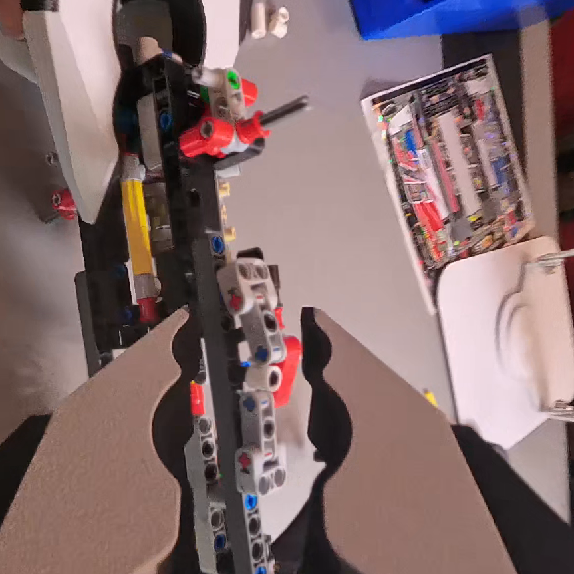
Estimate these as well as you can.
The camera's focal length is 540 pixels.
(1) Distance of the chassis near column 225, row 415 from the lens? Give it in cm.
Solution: 15.5 cm or so.
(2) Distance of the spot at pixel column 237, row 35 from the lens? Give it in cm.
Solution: 21.5 cm or so.
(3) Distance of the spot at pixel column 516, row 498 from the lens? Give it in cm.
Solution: 7.8 cm or so.
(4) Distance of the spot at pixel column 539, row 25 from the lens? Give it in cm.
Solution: 60.1 cm or so.
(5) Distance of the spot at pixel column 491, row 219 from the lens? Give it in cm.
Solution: 49.3 cm or so.
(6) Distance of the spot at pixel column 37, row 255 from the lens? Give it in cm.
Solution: 22.9 cm or so.
